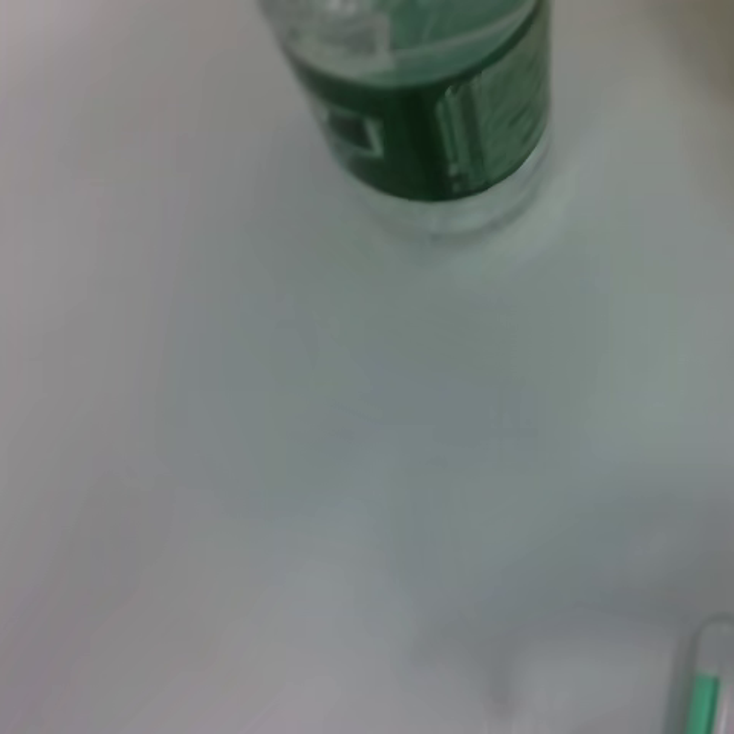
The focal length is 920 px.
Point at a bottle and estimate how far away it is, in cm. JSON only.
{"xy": [438, 107], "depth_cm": 18.9}
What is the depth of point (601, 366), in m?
0.245
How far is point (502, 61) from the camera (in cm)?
18.4
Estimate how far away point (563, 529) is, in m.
0.233
